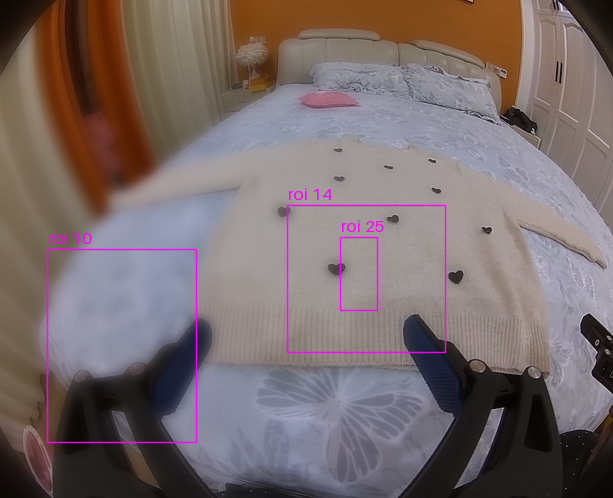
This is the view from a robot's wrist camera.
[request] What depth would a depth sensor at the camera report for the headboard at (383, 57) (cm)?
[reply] Depth: 124.4 cm.
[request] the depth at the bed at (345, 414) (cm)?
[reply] 16.9 cm.
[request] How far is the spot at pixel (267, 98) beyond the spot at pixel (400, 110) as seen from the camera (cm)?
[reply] 20.2 cm more distance.
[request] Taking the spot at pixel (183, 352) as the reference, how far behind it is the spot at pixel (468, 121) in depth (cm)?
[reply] Estimated 82.3 cm.
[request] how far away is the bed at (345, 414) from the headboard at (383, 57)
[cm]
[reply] Straight line: 197.1 cm.
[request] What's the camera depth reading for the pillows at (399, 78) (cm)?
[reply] Its depth is about 110.7 cm.
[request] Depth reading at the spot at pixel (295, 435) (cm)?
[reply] Somewhere near 15.6 cm.
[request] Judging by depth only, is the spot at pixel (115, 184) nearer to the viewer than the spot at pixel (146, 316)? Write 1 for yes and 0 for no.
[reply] 0
